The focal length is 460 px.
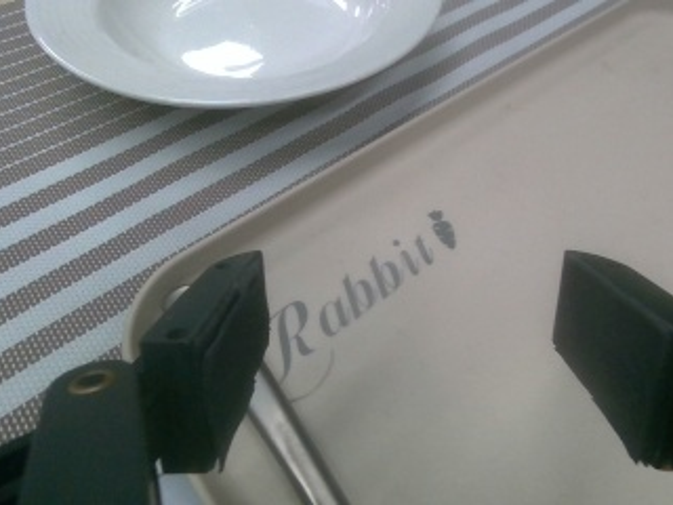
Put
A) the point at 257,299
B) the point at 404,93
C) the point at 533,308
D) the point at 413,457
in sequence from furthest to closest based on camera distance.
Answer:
the point at 404,93
the point at 533,308
the point at 413,457
the point at 257,299

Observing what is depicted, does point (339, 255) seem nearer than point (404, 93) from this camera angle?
Yes

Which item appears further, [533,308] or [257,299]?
[533,308]

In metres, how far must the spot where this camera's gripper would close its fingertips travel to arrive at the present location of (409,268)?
0.07

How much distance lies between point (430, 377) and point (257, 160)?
0.413ft

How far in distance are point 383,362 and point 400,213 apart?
0.07 metres

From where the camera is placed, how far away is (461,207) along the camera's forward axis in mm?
198

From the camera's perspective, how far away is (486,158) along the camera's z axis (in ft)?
0.70

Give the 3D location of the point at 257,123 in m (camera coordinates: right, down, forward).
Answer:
(-0.039, -0.065, 0.231)

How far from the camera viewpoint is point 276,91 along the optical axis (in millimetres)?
196

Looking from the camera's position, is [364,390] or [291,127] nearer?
[364,390]

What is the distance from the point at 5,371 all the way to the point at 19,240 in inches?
2.22

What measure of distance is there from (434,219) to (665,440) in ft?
0.44

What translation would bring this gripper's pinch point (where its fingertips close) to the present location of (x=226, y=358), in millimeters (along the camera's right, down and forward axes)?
(-36, 10, -34)

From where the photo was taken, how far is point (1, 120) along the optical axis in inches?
9.22

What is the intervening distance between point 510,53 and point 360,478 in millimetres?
245

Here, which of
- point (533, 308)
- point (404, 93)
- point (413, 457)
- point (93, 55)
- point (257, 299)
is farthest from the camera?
point (404, 93)

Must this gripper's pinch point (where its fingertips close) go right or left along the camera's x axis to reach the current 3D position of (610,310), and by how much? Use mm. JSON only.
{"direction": "right", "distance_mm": 33}

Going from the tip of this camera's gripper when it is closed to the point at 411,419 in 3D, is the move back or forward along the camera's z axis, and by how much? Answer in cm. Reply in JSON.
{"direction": "forward", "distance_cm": 3.7}

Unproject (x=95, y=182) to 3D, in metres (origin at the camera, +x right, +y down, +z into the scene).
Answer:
(-0.107, -0.031, 0.211)

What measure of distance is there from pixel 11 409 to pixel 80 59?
0.14m

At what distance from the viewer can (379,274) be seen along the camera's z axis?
17.9 cm

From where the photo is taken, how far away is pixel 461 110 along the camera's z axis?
0.742 ft

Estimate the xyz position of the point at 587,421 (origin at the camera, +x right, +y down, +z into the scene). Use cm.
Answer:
(8.5, 5.7, 14.8)

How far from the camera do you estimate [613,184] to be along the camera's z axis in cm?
20.5

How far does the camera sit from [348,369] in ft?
0.52

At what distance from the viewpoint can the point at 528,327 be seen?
0.548ft
